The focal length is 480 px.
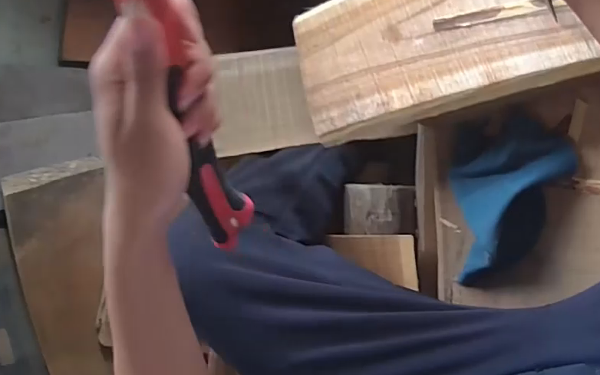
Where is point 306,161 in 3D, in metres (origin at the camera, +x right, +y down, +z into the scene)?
(0.009, -0.036, 0.665)

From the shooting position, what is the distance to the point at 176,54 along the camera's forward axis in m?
0.233

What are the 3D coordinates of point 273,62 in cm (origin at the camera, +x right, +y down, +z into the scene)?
(-4.8, -20.0, 75.6)

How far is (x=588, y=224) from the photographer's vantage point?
0.501m

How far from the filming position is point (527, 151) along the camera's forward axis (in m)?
0.513

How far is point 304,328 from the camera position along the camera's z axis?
425 millimetres

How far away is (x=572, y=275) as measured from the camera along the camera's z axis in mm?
522

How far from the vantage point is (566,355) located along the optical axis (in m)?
0.359

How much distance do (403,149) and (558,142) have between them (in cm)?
32.4

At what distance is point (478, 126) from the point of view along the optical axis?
1.827ft

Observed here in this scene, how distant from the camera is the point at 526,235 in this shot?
541 mm

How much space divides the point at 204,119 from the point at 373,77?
0.293 meters

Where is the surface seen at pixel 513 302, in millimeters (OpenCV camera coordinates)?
(268, 155, 559)

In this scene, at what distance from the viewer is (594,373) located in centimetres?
33.4
